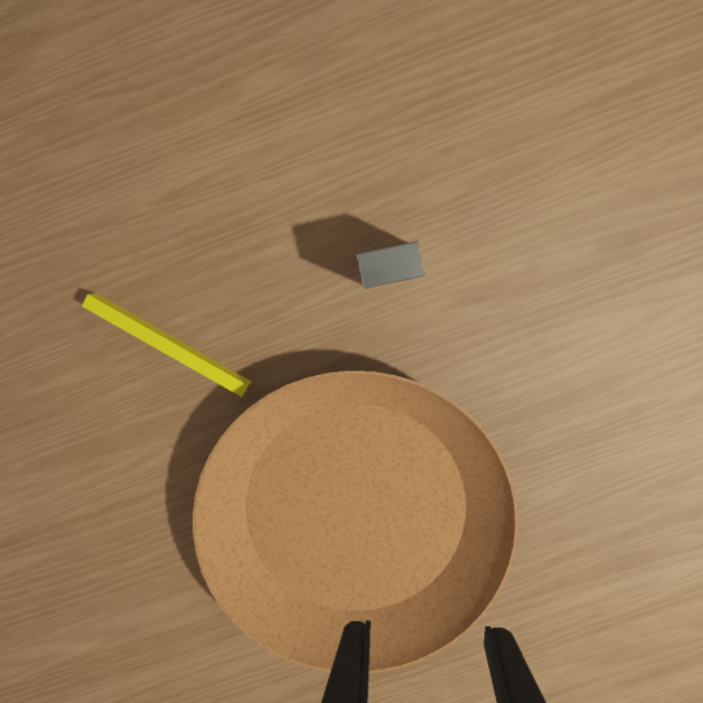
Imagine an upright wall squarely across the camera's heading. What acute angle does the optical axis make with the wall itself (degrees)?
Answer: 10
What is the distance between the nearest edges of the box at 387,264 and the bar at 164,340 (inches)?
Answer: 4.4
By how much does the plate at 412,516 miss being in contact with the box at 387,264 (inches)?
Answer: 2.3
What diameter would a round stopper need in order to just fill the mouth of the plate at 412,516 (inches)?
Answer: 9.2
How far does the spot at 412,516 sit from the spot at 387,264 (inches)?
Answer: 8.1
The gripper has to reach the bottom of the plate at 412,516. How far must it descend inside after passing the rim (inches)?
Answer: 1.2
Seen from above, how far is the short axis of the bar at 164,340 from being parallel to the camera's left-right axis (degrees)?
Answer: 64
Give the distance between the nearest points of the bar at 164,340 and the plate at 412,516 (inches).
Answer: 0.7
